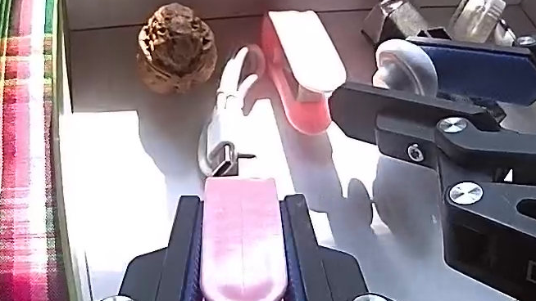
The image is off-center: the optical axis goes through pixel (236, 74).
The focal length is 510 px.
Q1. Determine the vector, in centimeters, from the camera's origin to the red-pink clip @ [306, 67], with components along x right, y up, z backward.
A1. (2.2, 0.5, -16.6)

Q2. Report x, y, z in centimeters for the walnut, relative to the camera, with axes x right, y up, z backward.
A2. (-1.9, 1.1, -16.1)

